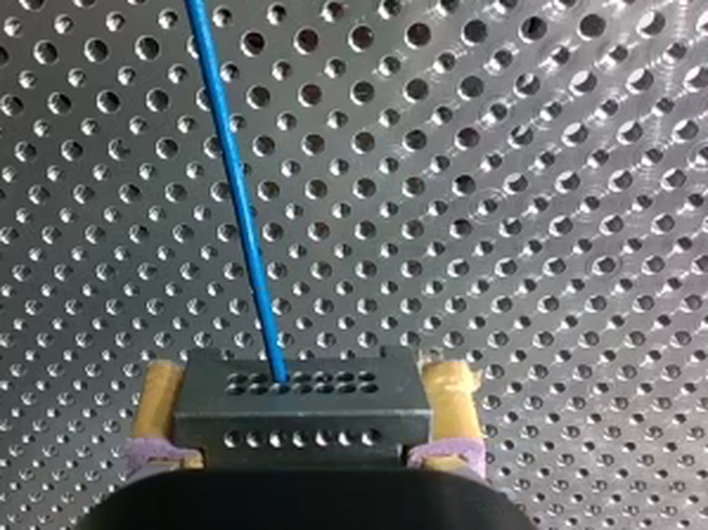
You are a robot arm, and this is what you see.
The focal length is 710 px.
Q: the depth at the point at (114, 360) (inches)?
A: ~13.8in.
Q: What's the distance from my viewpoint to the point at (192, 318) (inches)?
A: ~13.2in.
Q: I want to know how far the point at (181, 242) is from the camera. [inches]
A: ~12.3in.
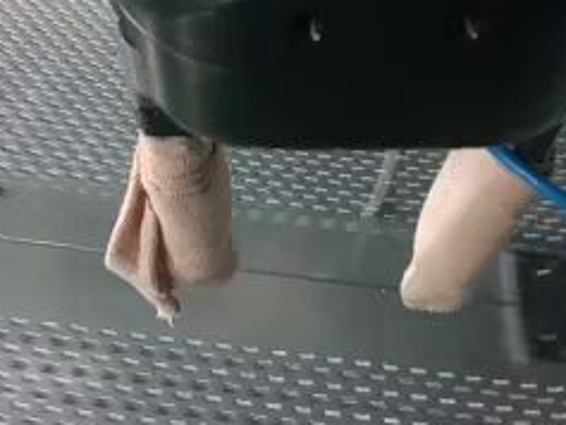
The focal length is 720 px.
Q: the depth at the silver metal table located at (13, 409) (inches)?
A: ~18.2in.
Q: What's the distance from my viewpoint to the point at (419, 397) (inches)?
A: ~19.7in.
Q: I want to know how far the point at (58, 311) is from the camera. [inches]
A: ~20.1in.
